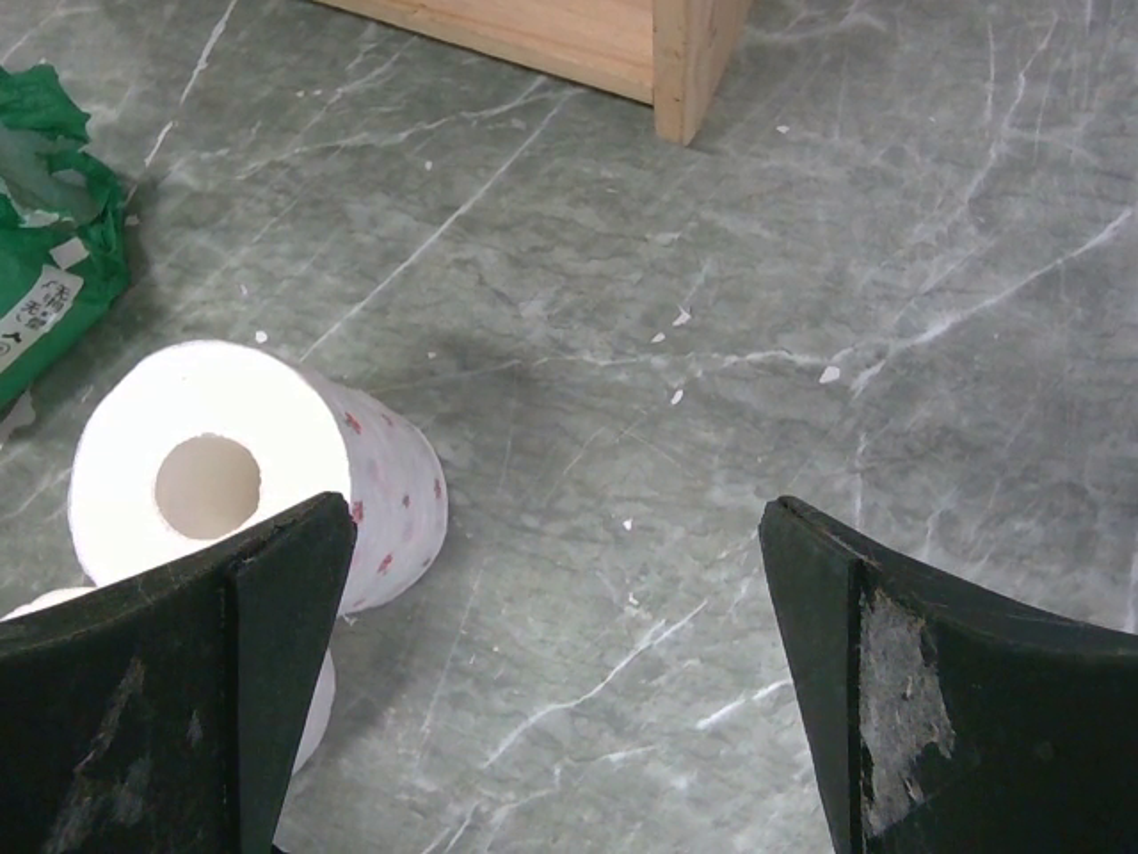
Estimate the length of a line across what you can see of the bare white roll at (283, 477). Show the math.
True span ≈ 14.8 cm
Opposite edges: (77, 453), (445, 496)
Apparent span = sqrt((445 - 77)^2 + (496 - 453)^2) = 371 px
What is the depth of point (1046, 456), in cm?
32.5
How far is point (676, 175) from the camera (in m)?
0.37
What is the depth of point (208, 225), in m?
0.39
